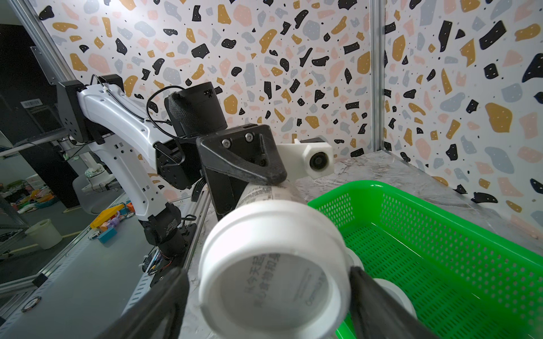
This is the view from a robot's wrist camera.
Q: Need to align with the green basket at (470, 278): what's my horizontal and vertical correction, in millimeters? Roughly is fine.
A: right 316 mm; down 189 mm
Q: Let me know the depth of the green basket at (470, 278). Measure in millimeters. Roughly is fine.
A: 297 mm
